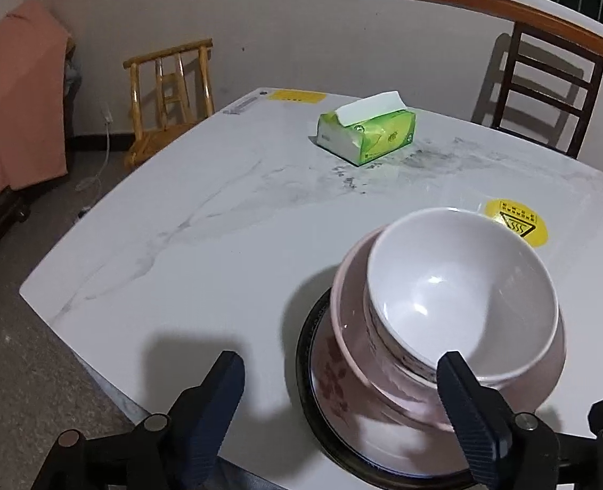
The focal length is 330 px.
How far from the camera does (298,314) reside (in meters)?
0.292

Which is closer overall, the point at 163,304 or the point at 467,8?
the point at 163,304

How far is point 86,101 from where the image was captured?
1.749 meters

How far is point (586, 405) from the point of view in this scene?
0.186 metres

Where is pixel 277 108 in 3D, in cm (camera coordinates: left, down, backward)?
(5.5, -28.6, -64.7)

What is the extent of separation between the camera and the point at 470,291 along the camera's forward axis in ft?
0.656

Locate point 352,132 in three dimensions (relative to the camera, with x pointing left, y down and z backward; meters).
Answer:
(-0.068, -0.159, -0.438)

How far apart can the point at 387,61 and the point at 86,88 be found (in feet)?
6.286

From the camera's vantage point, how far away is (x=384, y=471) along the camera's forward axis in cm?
15.6

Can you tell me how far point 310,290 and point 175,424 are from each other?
243 mm

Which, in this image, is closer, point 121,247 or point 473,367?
point 473,367

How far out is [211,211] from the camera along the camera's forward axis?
40.9cm

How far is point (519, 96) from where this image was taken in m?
0.915

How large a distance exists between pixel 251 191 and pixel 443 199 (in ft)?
0.840

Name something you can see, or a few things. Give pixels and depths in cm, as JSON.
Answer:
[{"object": "green tissue box", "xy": [369, 132], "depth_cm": 44.0}, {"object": "dark-rimmed plate", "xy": [395, 481], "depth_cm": 15.8}, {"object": "floral plate", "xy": [342, 403], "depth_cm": 20.4}]

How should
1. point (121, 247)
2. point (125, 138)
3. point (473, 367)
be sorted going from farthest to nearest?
1. point (125, 138)
2. point (121, 247)
3. point (473, 367)

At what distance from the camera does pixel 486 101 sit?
0.988 meters

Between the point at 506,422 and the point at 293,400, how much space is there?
0.197 meters
